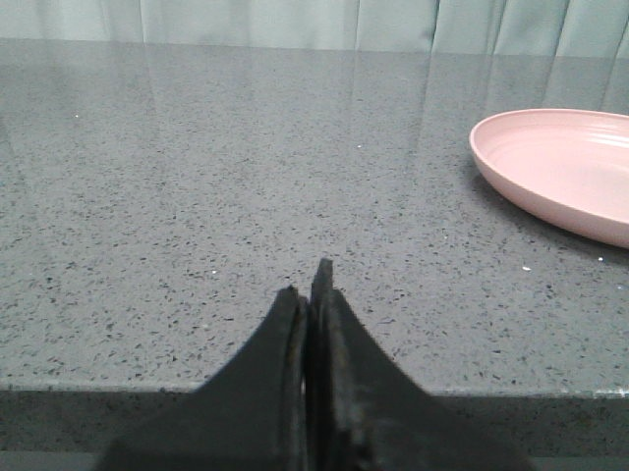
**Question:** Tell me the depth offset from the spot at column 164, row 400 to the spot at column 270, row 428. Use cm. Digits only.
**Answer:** -11.6

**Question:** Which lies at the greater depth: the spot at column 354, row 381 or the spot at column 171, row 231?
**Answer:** spot at column 171, row 231

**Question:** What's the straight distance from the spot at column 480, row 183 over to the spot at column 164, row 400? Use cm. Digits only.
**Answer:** 24.4

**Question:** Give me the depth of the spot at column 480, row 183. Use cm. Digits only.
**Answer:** 33.1

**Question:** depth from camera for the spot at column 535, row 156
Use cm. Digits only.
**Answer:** 36.0

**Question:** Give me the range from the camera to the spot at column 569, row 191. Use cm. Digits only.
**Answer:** 31.3

